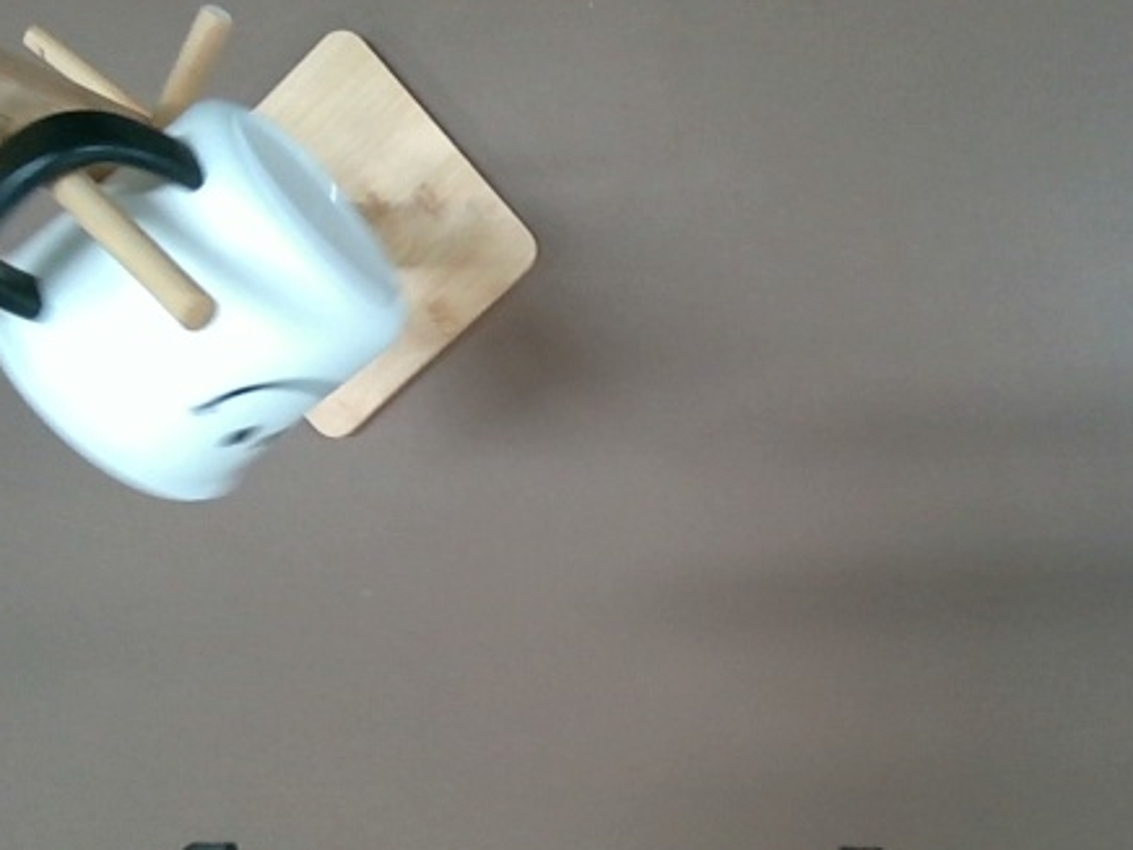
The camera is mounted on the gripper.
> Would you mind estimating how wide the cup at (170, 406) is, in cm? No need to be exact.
11 cm.
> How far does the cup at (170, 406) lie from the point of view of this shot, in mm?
282 mm.
